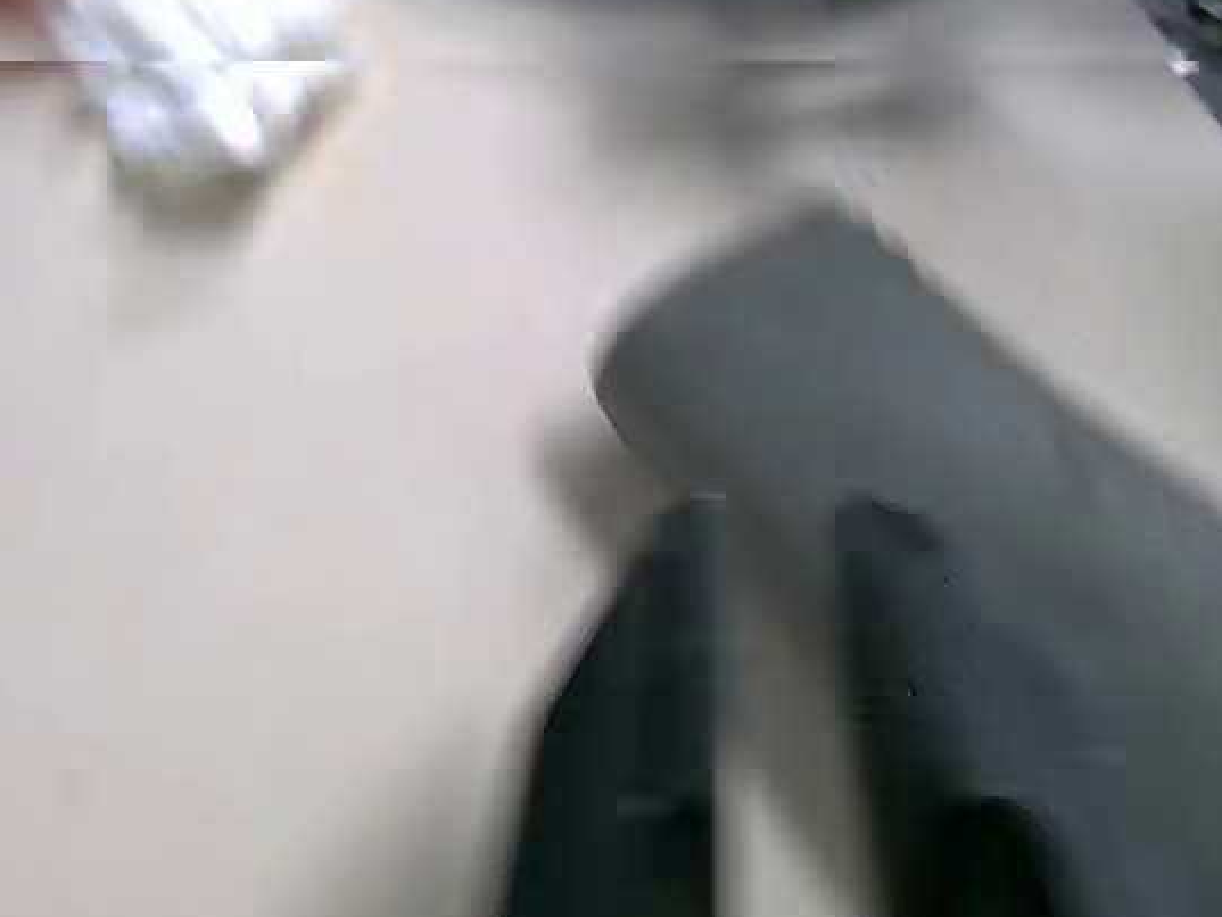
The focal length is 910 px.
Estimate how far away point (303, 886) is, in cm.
12.6
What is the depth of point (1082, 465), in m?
0.144
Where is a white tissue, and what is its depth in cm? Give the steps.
Position in the image: (201, 32)
Endpoints: (79, 76), (341, 18)
Size in the image = √((341 - 79)² + (76 - 18)²) = 268 px
Actual size ≈ 6.7 cm
Distance from the camera = focal length · actual size / size in the image = 910 · 6.7 / 268 = 22.8 cm
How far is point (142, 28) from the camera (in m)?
0.219
